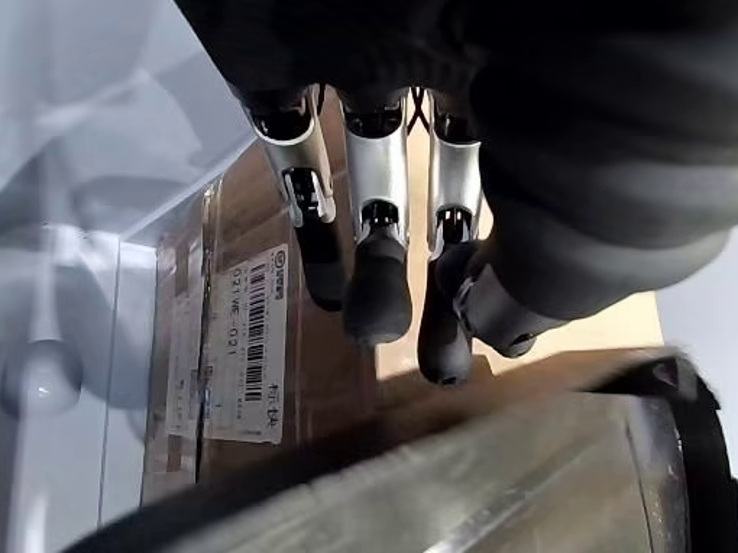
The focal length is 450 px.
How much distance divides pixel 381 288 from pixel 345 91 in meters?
0.045

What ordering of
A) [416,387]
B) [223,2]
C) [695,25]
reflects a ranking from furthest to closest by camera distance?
1. [416,387]
2. [223,2]
3. [695,25]

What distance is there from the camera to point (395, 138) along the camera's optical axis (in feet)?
0.441

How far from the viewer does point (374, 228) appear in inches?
5.35

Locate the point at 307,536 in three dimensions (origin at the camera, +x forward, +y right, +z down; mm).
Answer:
(93, -13, 55)

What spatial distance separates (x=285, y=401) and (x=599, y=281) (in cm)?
13.3

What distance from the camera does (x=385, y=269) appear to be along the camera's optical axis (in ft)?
0.399

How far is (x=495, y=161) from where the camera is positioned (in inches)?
2.62

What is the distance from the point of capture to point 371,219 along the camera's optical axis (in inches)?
5.39

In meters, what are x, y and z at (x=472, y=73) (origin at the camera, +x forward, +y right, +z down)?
(0.068, 0.015, -0.029)

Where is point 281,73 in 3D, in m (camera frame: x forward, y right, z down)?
(0.091, -0.016, -0.037)

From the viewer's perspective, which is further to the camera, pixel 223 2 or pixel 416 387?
pixel 416 387

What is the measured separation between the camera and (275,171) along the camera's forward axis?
13.2 centimetres

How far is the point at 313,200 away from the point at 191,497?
8.5 cm

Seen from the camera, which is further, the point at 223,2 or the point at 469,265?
the point at 469,265

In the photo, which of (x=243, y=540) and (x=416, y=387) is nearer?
(x=243, y=540)

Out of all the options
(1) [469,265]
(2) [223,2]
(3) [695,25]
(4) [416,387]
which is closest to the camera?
(3) [695,25]

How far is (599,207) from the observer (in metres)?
0.060

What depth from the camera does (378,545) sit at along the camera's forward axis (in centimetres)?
10.3

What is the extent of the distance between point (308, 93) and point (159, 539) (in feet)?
0.301

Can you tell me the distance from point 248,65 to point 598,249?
7.1 centimetres

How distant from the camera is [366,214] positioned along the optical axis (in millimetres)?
137
